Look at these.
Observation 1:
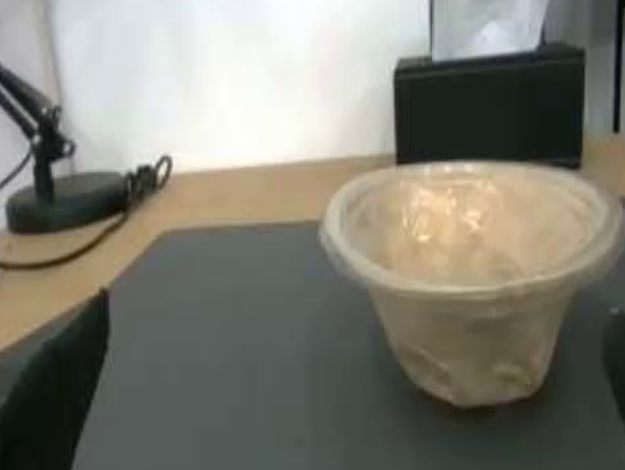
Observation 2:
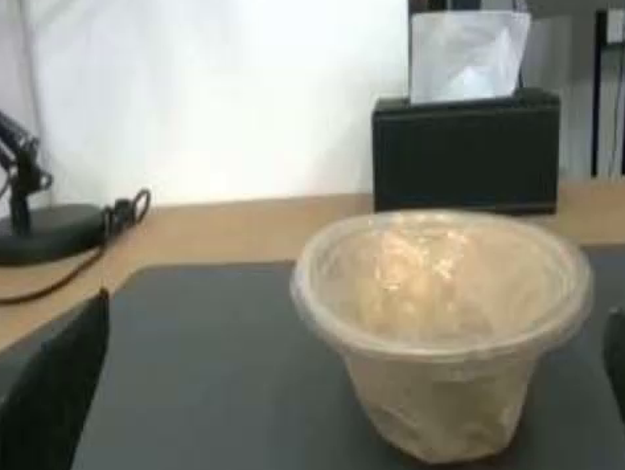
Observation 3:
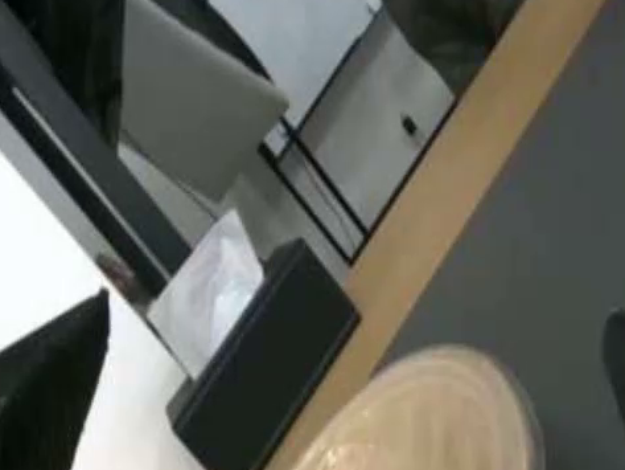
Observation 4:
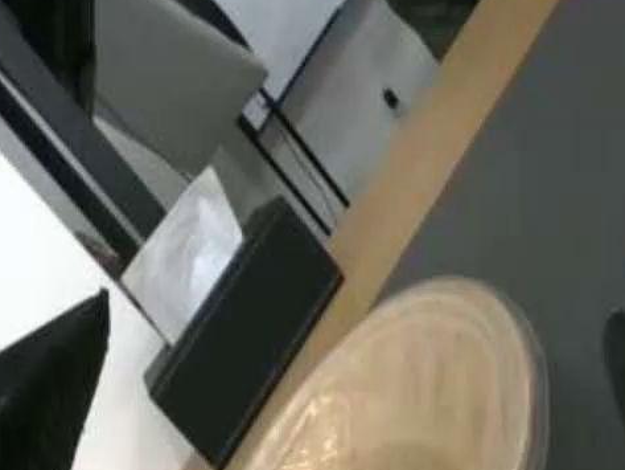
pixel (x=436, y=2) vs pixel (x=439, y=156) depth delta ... 67.4 cm
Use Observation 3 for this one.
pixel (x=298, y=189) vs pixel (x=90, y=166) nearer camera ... pixel (x=90, y=166)
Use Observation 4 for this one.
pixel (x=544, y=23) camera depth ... 59.8 cm
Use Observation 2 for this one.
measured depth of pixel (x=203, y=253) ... 68.6 cm
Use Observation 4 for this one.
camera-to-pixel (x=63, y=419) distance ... 10.4 cm
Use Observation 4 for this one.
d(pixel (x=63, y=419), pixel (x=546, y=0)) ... 62.5 cm
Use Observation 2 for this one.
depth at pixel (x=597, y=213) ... 66.5 cm
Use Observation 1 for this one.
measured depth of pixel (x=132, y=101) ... 92.2 cm
